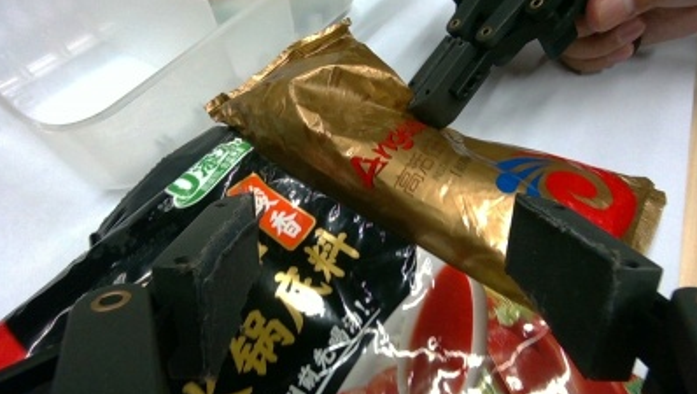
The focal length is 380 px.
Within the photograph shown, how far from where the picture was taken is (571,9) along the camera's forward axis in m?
0.164

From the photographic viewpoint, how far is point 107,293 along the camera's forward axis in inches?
2.56

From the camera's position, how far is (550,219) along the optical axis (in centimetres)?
8.0

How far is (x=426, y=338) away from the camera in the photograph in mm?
122

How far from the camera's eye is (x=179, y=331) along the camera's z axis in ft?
0.220

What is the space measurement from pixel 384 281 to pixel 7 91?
0.812ft

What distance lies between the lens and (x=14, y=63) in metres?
0.221

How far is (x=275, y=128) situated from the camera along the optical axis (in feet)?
0.535

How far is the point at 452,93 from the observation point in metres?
0.172

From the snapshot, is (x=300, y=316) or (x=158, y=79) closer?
(x=300, y=316)

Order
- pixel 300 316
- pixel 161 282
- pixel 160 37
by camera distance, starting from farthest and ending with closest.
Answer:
1. pixel 160 37
2. pixel 300 316
3. pixel 161 282

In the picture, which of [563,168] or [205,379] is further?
[563,168]

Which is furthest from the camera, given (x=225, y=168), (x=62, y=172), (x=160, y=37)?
(x=160, y=37)

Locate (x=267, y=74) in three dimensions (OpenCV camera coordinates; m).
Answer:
(-0.041, -0.061, 0.190)

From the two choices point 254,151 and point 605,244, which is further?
point 254,151

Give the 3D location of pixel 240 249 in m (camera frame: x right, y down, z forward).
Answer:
(-0.024, 0.012, 0.084)

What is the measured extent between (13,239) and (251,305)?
126mm

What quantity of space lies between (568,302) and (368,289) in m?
0.070

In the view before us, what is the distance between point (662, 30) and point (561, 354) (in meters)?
0.200

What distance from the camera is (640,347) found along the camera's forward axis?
6.7 cm

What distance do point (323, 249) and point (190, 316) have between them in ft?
0.245

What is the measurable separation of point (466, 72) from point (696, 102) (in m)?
0.161

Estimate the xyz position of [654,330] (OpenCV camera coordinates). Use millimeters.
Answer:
(52, 23, 64)
